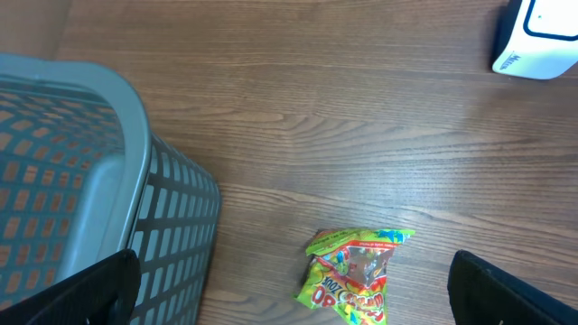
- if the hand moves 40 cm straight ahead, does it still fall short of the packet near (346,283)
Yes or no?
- No.
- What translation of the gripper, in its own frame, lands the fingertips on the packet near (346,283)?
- Go 7 cm right, 24 cm down and 21 cm forward.
